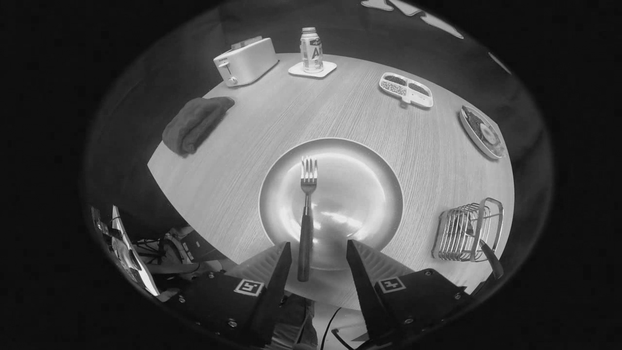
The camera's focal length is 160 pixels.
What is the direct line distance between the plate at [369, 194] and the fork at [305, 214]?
9.9 centimeters.
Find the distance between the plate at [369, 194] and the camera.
22.8 centimeters.
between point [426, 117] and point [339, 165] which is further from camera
Point [426, 117].
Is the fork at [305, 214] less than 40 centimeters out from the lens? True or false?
True.
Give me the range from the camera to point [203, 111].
27.2 centimeters.
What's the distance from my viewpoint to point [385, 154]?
26.2 centimeters.
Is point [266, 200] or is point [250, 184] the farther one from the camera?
Point [250, 184].
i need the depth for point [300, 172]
24.8 centimeters.
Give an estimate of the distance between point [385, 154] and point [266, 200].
21.8 centimeters.
